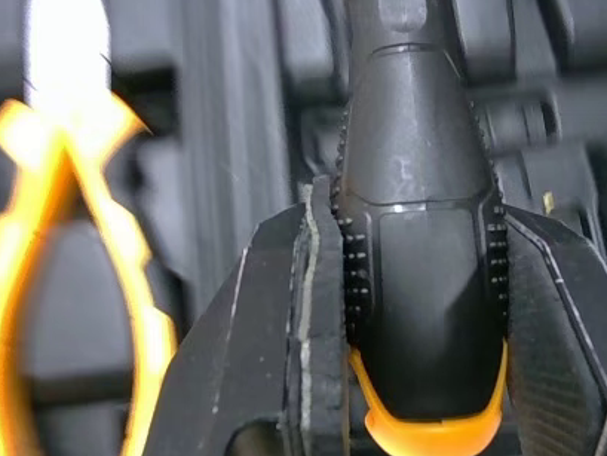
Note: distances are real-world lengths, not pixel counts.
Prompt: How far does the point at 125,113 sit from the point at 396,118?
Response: Around 9 centimeters.

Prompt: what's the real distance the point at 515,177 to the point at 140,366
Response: Around 10 centimeters.

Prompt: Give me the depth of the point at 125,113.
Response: Around 15 centimeters.

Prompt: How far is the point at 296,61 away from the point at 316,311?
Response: Around 10 centimeters.

